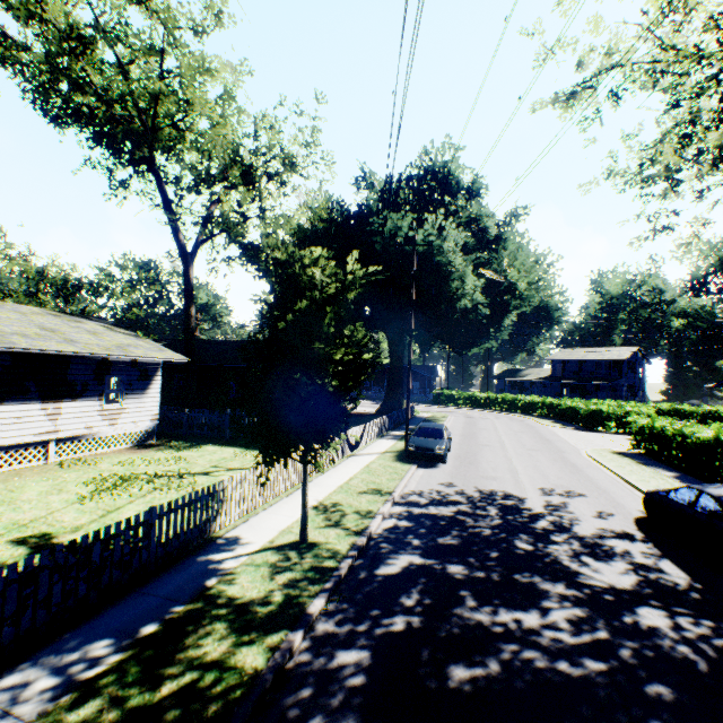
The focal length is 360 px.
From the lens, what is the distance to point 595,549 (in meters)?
9.02

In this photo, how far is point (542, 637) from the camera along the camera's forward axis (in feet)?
19.1

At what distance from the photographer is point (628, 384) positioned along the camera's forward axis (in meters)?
53.4

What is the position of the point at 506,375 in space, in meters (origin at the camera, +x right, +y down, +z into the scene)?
(26.83, 2.61, 66.81)

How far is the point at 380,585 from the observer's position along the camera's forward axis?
7.10 m

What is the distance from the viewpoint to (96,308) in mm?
53219

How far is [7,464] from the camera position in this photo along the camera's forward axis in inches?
523

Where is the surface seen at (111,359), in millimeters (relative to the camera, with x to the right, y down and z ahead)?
(-11681, -79, 16875)

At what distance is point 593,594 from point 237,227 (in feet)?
83.2

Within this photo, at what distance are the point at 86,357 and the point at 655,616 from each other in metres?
20.2

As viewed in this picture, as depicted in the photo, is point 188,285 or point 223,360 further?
point 223,360

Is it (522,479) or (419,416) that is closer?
(522,479)

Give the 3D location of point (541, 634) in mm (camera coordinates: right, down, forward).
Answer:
(2938, 4449, 5895)

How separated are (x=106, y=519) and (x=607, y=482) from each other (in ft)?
59.4

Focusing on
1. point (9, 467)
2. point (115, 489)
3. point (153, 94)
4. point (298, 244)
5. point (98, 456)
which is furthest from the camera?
point (298, 244)

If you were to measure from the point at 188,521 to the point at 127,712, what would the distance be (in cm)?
409

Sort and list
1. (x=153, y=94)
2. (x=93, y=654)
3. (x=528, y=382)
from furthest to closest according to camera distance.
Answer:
(x=528, y=382) > (x=153, y=94) > (x=93, y=654)

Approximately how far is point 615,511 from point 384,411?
26.8 meters

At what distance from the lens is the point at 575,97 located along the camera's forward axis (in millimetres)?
17172

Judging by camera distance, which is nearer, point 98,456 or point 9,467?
point 9,467

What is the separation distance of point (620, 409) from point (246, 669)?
1440 inches

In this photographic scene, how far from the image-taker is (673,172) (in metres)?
16.8

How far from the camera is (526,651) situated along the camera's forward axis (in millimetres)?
5512
